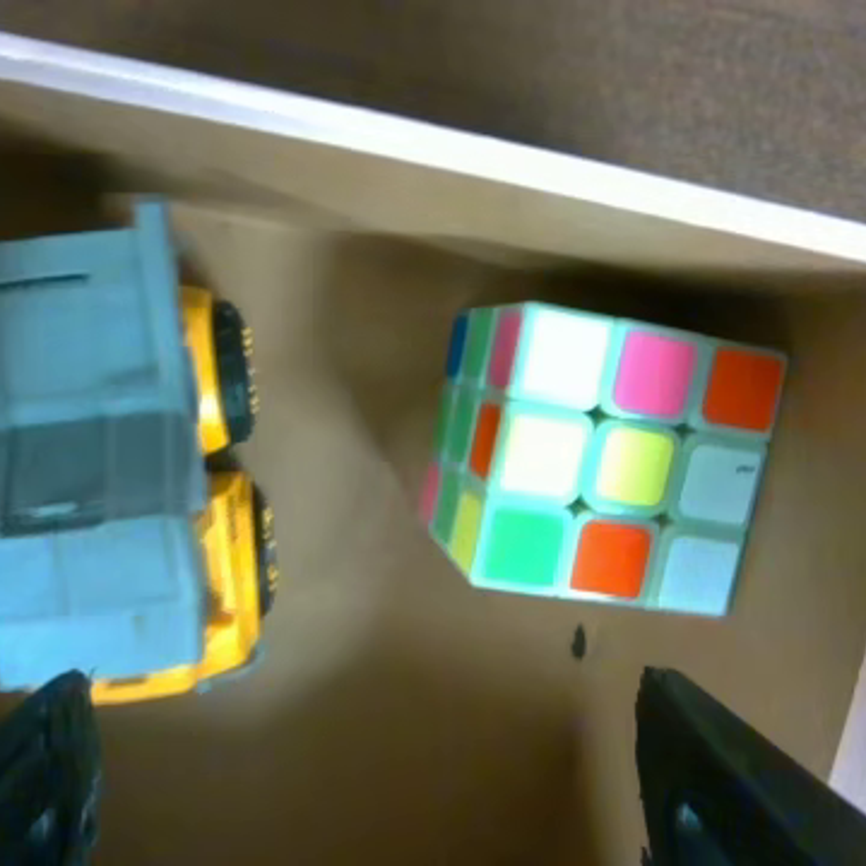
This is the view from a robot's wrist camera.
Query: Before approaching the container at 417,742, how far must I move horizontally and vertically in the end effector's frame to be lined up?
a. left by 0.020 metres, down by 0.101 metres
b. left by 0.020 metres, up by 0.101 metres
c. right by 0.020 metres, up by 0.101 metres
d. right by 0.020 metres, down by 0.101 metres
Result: d. right by 0.020 metres, down by 0.101 metres
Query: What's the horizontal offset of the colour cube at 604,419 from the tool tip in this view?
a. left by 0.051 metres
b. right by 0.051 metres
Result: b. right by 0.051 metres
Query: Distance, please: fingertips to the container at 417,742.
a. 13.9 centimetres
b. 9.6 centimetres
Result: a. 13.9 centimetres
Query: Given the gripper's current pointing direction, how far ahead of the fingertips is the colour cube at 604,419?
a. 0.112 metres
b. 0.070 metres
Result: b. 0.070 metres
